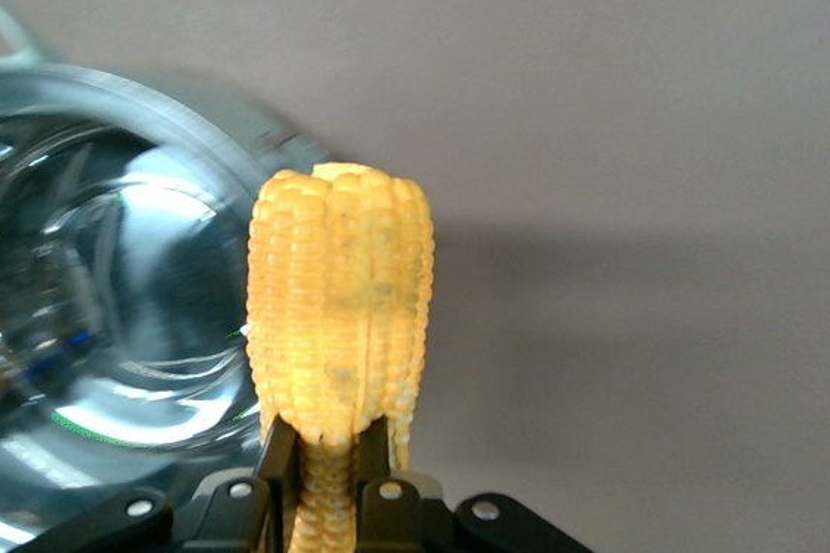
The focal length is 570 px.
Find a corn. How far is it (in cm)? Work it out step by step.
Pixel: (339, 292)
Endpoints: (252, 376), (419, 382)
Span in pixels = sqrt((419 - 252)^2 + (382 - 376)^2) = 167 px
Actual span: about 4.5 cm
Distance = focal length * actual span / span in pixels = 570 * 4.5 / 167 = 15.4 cm
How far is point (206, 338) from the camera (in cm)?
33.6
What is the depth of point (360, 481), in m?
0.125
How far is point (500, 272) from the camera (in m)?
0.362
